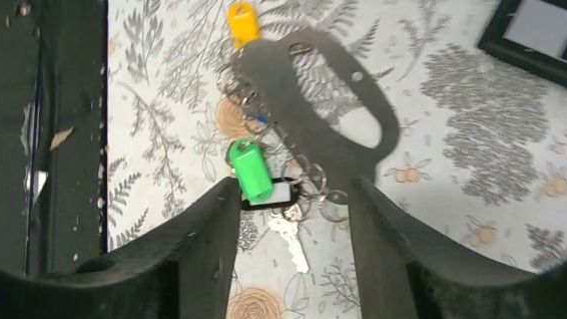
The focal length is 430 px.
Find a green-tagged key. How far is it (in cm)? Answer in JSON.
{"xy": [248, 164], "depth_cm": 31.4}
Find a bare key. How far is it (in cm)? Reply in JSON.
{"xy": [284, 226], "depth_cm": 30.8}
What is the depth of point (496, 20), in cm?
30.1
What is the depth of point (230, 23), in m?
0.353
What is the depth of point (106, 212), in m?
0.334
